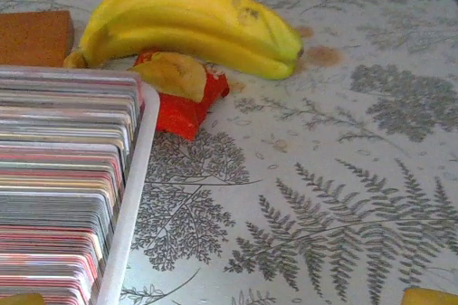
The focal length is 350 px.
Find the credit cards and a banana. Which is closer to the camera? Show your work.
Credit cards: at (27, 194), depth ≈ 14.8 cm
Banana: at (190, 22), depth ≈ 25.8 cm
Comparison: 14.8 < 25.8
Closer to the camera: credit cards
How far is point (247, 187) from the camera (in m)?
0.225
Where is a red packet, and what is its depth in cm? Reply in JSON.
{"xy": [190, 103], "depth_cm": 22.7}
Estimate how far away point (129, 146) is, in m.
0.178
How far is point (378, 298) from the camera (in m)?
0.188
